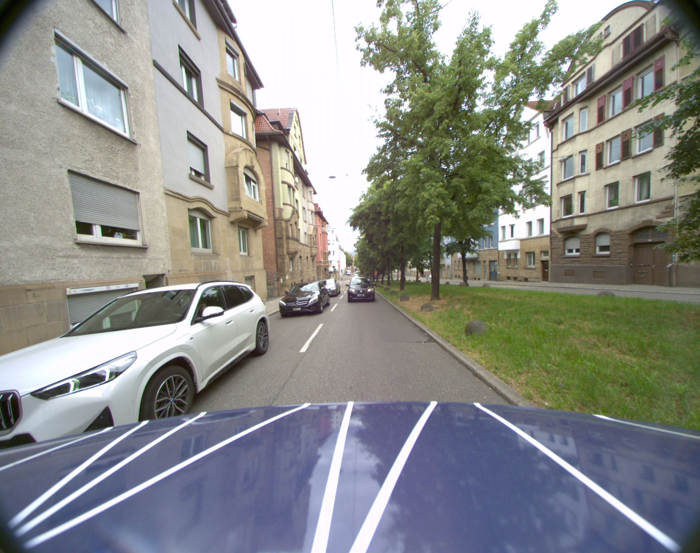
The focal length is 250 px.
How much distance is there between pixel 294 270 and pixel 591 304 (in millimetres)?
22725

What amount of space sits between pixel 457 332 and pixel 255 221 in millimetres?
13216

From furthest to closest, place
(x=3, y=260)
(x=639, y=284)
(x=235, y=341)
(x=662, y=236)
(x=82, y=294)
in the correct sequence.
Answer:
(x=639, y=284)
(x=82, y=294)
(x=662, y=236)
(x=3, y=260)
(x=235, y=341)

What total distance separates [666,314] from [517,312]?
3036mm

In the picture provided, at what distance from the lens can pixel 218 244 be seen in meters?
11.9

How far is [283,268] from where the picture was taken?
22.4 metres

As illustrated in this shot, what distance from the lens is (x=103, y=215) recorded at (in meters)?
6.63

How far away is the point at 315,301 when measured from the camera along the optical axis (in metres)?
10.3

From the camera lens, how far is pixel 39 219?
5.18 meters

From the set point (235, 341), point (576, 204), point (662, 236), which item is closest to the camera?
point (235, 341)

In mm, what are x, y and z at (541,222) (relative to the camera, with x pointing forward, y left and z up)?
(24644, -19030, 5637)

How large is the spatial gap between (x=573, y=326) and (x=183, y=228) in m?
12.6

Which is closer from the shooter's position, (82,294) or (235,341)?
(235,341)

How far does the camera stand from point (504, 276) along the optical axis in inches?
1220

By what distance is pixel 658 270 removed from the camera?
15367 mm

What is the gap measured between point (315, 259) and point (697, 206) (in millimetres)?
36297

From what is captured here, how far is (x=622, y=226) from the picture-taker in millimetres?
16964

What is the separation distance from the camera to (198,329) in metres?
3.19

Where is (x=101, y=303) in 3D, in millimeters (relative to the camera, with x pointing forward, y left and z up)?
(6365, 6460, -640)

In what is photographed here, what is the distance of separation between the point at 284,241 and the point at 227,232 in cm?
969

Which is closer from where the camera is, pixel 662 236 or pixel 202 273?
pixel 662 236

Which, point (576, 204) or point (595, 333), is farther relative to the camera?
point (576, 204)

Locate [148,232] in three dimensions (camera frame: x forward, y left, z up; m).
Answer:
(7.89, 6.53, 1.51)
